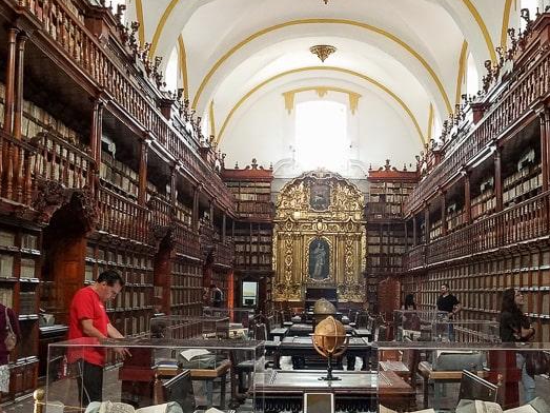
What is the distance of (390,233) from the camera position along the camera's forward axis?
30.6 metres

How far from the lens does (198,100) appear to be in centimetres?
2653

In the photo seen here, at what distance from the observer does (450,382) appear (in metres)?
4.11

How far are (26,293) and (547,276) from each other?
24.7 ft

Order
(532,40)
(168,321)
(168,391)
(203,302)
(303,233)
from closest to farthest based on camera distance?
(168,391)
(168,321)
(532,40)
(203,302)
(303,233)

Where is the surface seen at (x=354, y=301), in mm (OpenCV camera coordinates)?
(2952, 3492, 29609)

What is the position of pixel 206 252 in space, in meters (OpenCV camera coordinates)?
(-1.92, 1.29, 23.18)

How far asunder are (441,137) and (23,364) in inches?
698

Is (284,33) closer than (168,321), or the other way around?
(168,321)

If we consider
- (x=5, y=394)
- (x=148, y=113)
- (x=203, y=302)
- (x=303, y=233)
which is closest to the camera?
(x=5, y=394)

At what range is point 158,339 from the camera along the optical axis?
4441mm

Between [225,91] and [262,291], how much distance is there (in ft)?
25.3

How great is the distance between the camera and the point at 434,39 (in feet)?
81.3

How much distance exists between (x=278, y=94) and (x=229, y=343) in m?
30.3

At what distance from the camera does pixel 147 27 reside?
19067mm

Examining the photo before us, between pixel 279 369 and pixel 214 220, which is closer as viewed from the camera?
pixel 279 369

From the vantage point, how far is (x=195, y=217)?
21659 millimetres

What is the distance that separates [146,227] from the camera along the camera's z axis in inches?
615

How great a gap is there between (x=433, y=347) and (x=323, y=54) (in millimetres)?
26653

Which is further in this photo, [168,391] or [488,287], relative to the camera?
[488,287]

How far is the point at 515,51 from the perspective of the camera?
1541 centimetres

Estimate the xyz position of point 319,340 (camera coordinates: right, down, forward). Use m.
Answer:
(0.29, 0.88, 5.32)

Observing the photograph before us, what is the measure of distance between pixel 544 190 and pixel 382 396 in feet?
29.6
